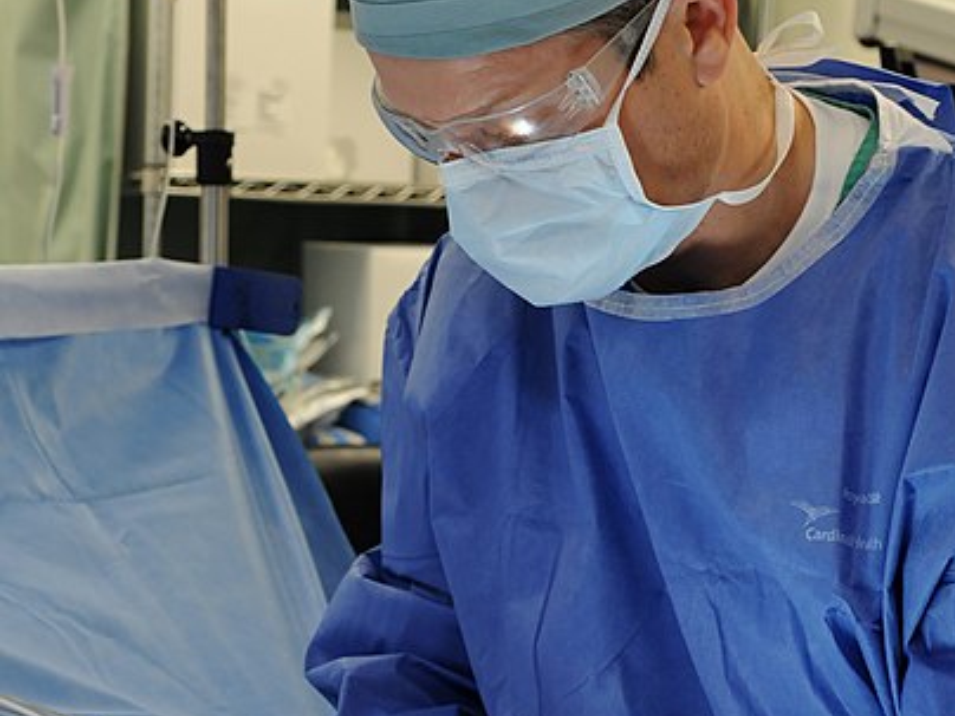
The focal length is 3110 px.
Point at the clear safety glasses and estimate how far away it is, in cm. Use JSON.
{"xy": [530, 112], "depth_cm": 159.5}
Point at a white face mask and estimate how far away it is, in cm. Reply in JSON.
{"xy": [589, 180], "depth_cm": 161.9}
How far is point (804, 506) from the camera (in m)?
1.641
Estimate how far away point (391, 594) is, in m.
1.831
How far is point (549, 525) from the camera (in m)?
1.743
